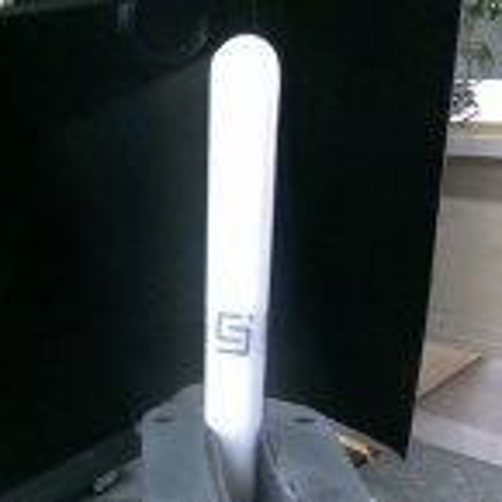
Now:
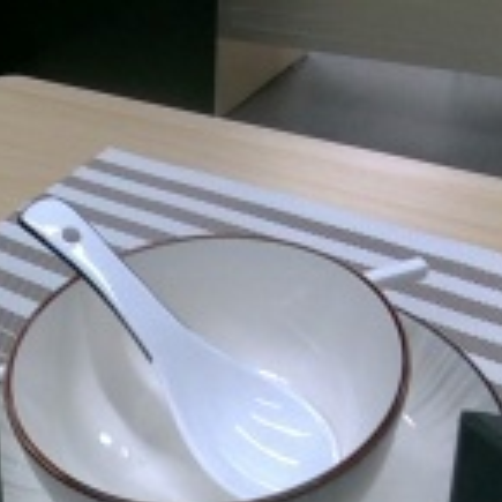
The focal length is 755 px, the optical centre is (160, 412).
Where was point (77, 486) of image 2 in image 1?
out of view
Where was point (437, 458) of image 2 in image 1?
out of view
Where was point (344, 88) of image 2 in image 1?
out of view
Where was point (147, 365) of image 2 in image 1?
out of view
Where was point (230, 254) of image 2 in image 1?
out of view
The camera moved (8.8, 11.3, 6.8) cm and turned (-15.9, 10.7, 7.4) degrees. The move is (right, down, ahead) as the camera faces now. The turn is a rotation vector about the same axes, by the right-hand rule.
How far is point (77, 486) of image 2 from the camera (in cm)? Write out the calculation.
Same point in image 1: out of view, so can't triangulate
Depth ~ 18.5 cm
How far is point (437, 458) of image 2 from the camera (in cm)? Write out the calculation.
Same point in image 1: out of view, so can't triangulate
Depth ~ 25.3 cm
